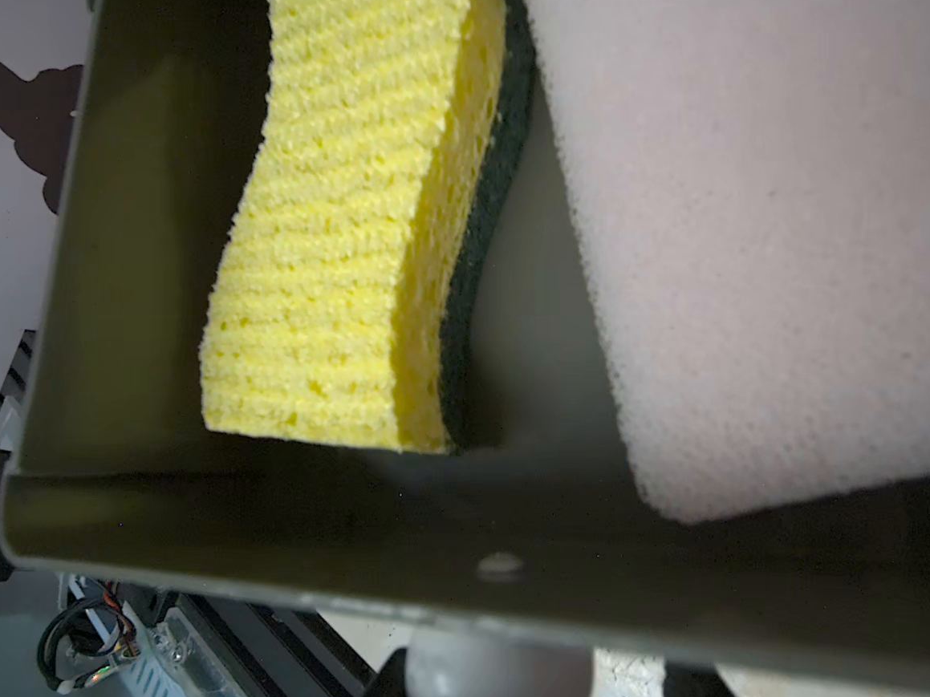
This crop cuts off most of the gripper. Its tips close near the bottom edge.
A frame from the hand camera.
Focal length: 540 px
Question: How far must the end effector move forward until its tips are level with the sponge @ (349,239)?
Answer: Around 5.3 cm.

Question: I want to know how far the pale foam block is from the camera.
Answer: Around 7.8 cm.

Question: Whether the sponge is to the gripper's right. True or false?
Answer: False.

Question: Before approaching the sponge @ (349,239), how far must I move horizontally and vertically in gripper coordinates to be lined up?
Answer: 4.3 cm to the left; 6.0 cm up.

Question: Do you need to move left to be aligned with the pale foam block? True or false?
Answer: False.

